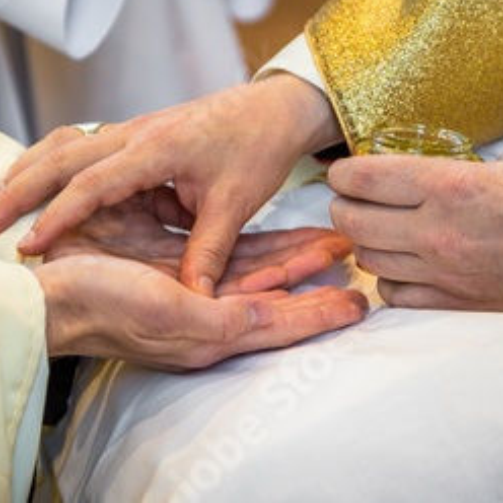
<question>Now determine: the point at (386, 364) or the point at (372, 29), which is farther from the camera?
(A) the point at (372, 29)
(B) the point at (386, 364)</question>
<answer>(A) the point at (372, 29)</answer>
<question>Estimate how far the point at (372, 29) lies from the small glass vial at (420, 142) in the physical scene.
(A) 1.5 inches
(B) 4.2 inches
(C) 2.5 inches</question>
<answer>(B) 4.2 inches</answer>
<question>What distance separates the small glass vial at (420, 142) from the camera?
(A) 18.8 inches
(B) 41.1 inches</question>
<answer>(B) 41.1 inches</answer>
<question>The point at (313, 185) is how far from the camera?
(A) 11.6 inches
(B) 90.9 inches
(C) 45.8 inches
(D) 23.0 inches</question>
<answer>(C) 45.8 inches</answer>
<question>If I'm looking through this camera, how far away is the point at (497, 392)?
(A) 58.2 inches
(B) 37.3 inches</question>
<answer>(B) 37.3 inches</answer>
